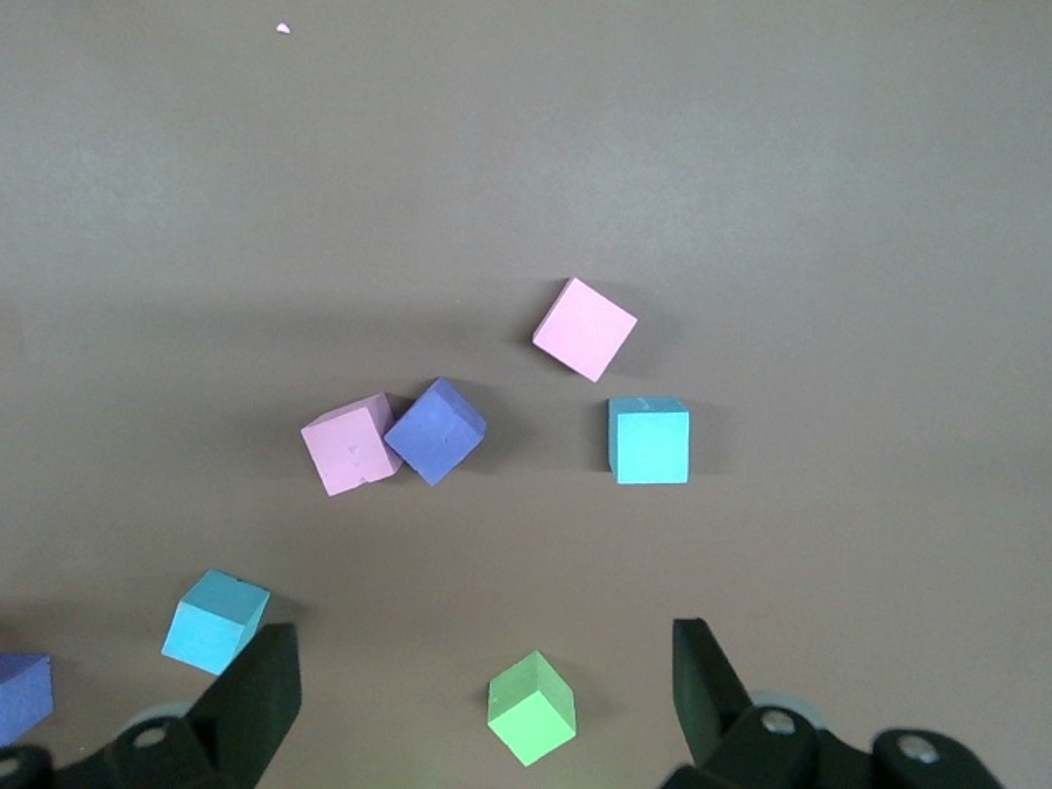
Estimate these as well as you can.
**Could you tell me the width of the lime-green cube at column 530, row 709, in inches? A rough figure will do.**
3

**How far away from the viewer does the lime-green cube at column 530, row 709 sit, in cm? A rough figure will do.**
58

